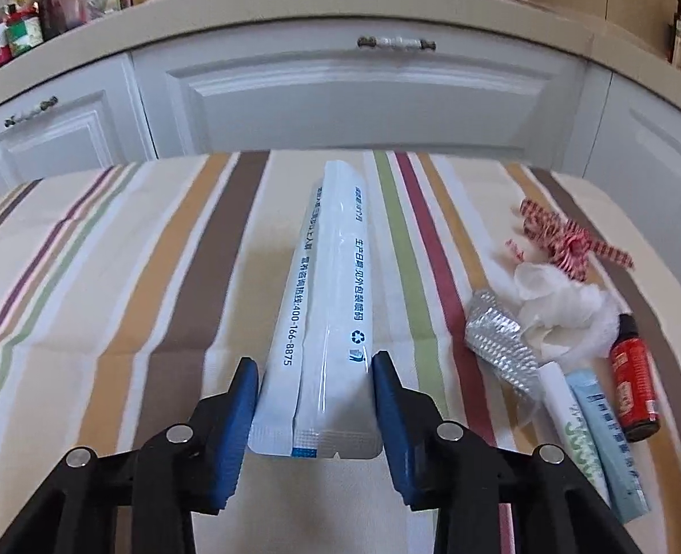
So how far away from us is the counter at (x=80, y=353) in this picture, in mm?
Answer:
I'd estimate 150 mm.
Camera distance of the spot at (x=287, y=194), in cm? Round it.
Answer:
The camera is 26 cm from the spot at (x=287, y=194).
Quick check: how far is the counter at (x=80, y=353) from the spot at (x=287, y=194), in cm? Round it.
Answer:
~18 cm
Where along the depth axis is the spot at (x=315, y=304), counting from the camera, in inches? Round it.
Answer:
Somewhere near 5 in.
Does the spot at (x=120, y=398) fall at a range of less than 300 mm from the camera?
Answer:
Yes
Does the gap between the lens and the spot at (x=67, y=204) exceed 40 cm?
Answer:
No
